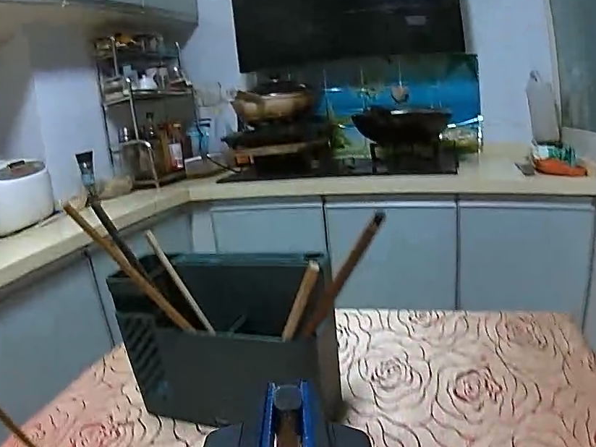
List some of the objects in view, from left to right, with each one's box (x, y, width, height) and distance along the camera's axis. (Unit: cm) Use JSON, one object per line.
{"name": "metal spice rack", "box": [93, 34, 105, 154], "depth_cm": 141.6}
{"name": "dark green utensil holder", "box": [107, 253, 234, 172], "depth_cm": 41.6}
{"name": "black gas stove", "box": [220, 141, 238, 42], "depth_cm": 134.0}
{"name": "stainless steel pot", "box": [231, 82, 84, 42], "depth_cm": 134.5}
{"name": "black wok", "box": [352, 106, 99, 39], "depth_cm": 122.4}

